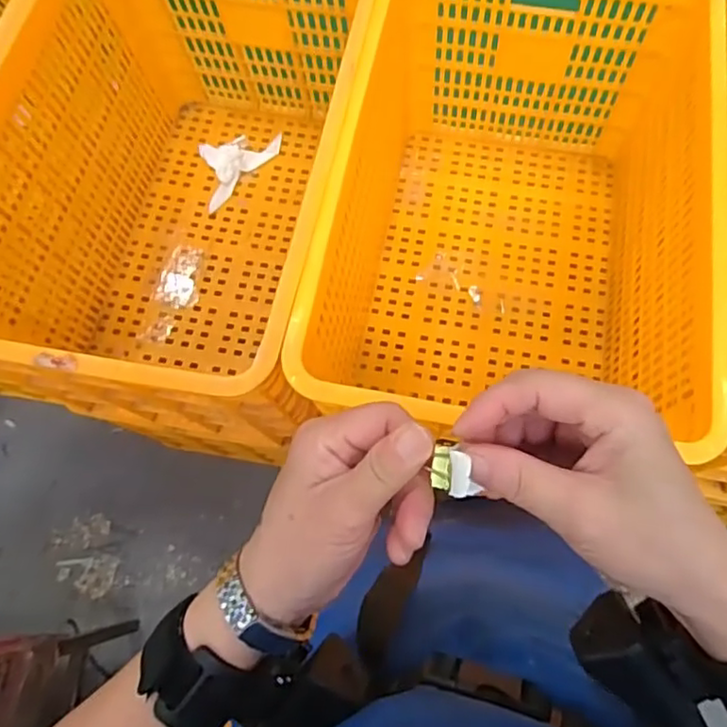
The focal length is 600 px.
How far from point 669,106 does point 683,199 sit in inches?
8.43

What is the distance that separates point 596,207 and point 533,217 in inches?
4.42

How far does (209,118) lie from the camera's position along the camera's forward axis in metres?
1.11

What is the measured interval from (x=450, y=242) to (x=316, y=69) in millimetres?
363

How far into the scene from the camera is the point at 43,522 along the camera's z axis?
130.2 centimetres

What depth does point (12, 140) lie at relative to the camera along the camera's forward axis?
76.4 cm

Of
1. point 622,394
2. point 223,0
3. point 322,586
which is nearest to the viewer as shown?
point 622,394

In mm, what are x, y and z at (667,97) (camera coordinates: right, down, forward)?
(435, -381, 795)

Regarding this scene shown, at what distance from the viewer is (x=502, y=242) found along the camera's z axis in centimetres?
98.6

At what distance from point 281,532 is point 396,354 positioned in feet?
2.28

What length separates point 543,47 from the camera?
81.8 centimetres

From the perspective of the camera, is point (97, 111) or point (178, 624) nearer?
point (178, 624)

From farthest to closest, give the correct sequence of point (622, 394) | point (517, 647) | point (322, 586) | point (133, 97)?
point (133, 97)
point (517, 647)
point (322, 586)
point (622, 394)

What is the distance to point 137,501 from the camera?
1302 mm

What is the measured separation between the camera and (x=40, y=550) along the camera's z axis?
1.30 meters

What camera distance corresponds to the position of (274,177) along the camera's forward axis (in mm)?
1068

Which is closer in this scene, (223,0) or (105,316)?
(223,0)

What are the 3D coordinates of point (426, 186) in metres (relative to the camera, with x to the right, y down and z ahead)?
(0.114, -0.314, 1.028)

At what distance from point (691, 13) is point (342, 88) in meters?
0.46

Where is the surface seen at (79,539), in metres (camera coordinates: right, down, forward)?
(-0.551, 0.338, 1.285)

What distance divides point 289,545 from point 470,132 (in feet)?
3.10

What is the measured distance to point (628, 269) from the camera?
844mm

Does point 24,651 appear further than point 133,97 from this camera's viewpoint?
No
